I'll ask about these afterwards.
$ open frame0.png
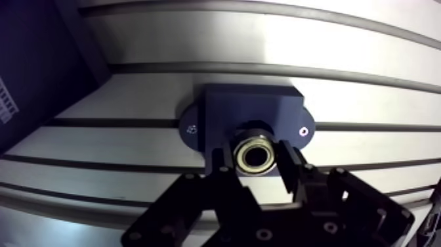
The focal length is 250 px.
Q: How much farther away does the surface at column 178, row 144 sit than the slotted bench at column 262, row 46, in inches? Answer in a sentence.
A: The surface at column 178, row 144 sits 1.6 in further back.
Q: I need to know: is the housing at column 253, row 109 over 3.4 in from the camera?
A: yep
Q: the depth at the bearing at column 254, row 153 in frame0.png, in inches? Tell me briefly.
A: 7.0 in.
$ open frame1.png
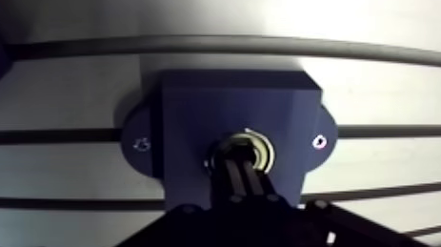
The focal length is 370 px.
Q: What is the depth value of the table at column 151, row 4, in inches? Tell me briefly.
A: About 6.4 in from the camera.
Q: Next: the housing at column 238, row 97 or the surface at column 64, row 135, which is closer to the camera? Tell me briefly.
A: Should be the housing at column 238, row 97.
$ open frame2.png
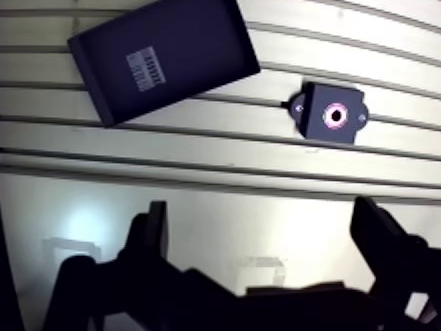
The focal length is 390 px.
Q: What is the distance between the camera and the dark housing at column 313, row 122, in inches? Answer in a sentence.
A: The camera is 19.5 in from the dark housing at column 313, row 122.
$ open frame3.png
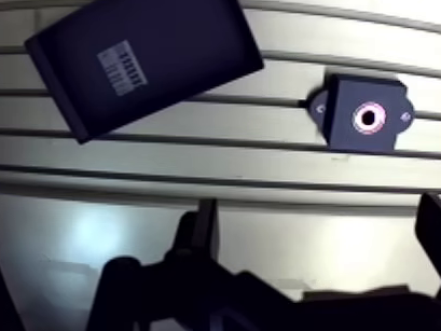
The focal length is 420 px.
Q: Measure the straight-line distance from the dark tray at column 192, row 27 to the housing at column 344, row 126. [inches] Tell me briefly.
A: Around 7.1 in.
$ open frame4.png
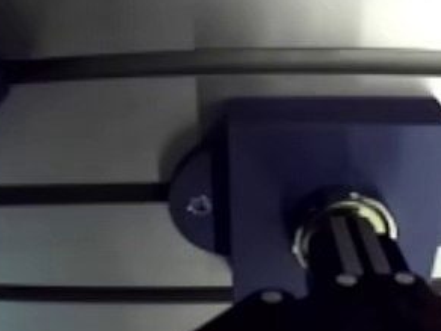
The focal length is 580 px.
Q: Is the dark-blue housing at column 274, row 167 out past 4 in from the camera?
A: yep
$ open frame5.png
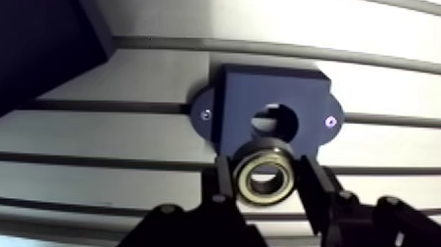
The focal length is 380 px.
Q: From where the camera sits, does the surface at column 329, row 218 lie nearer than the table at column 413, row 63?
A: yep
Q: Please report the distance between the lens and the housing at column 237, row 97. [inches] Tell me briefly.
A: Roughly 10.0 in.
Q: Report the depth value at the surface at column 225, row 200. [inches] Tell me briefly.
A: 5.3 in or so.
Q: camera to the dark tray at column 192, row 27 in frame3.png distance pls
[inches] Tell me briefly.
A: Depth: 15.1 in.
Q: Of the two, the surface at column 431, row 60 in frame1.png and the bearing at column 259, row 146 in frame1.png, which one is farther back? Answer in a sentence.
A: My answer is the surface at column 431, row 60 in frame1.png.
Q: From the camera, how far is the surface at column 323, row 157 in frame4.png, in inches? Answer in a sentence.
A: It's roughly 7.2 in from the lens.
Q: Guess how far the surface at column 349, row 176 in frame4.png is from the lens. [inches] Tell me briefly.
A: 7.2 in, roughly.
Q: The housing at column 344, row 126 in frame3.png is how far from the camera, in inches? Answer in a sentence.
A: It's 16.0 in away.
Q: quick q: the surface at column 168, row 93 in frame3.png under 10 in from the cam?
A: nope
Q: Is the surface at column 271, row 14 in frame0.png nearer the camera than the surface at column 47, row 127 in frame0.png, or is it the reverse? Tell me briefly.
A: Going with the surface at column 271, row 14 in frame0.png.
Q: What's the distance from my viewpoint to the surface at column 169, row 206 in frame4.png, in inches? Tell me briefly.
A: Somewhere near 8.2 in.
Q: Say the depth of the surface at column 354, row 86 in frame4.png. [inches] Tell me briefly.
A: 7.7 in from the camera.
